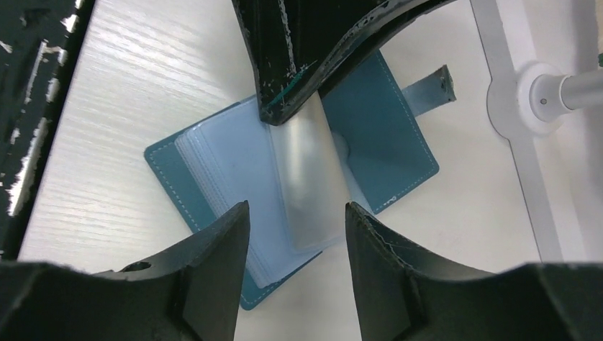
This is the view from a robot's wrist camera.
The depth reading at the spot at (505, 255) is 26 centimetres.
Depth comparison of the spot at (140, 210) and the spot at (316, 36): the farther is the spot at (140, 210).
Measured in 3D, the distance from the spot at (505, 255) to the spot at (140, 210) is 28 centimetres.
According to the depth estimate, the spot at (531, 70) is 23 centimetres from the camera.
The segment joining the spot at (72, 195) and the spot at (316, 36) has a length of 14 centimetres.
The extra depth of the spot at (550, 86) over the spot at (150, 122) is 6 centimetres.
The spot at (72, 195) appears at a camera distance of 15 centimetres.
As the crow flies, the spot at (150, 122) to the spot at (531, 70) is 27 centimetres.
